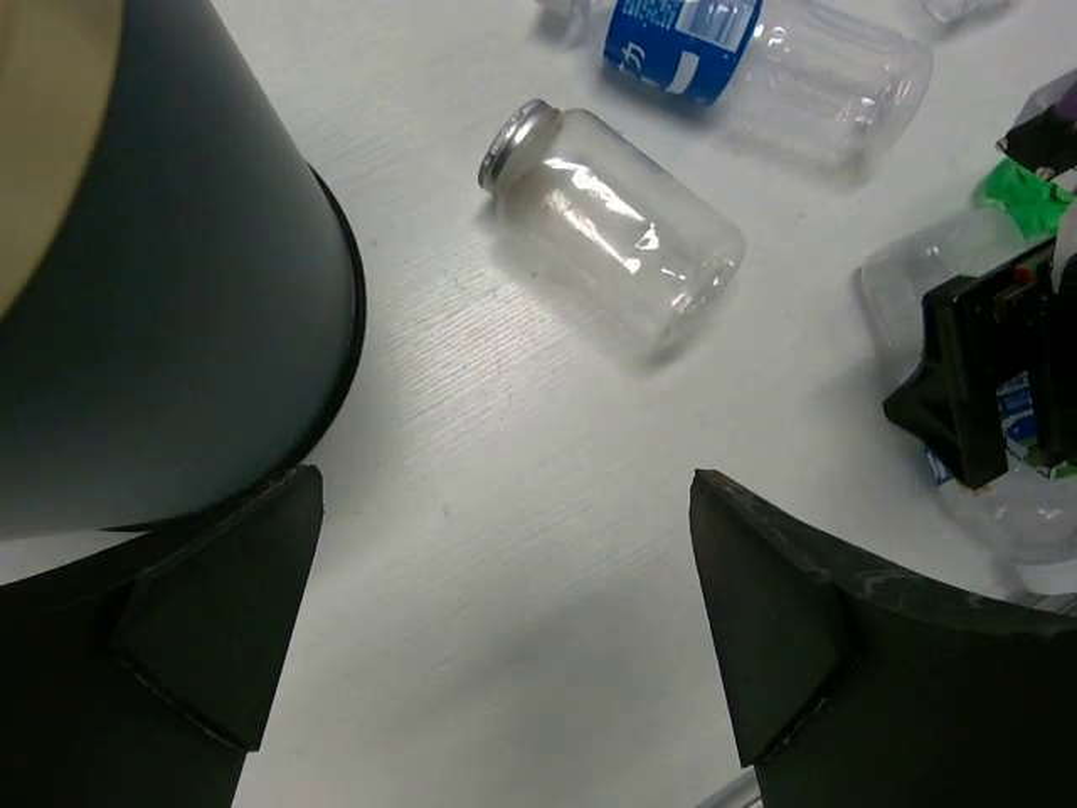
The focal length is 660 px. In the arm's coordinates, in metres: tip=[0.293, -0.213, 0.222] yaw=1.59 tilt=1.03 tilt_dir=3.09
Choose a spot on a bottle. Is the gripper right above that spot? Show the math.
Bottle: at (603, 223)
Spot straight below the gripper: (477, 496)
Gap right in the image ≈ 0.060 m
Gap up in the image ≈ 0.135 m
Image right, in the arm's axes = (cos(yaw), sin(yaw)) = (cos(1.59), sin(1.59)) = (-0.019, 1.000)
Image up, in the arm's axes = (-sin(yaw), cos(yaw)) = (-1.000, -0.019)
Move = gap right × image right + gap up × image up = 0.060 × (-0.019, 1.000) + 0.135 × (-1.000, -0.019) = (-0.136, 0.057) m
New position = tip + move = (0.293, -0.213) + (-0.136, 0.057) = (0.157, -0.156) m
Distance to move = √((-0.136)² + 0.057²) = 0.147 m
Lined up (within 0.02 m)? 0.147 ≥ 0.02, so no
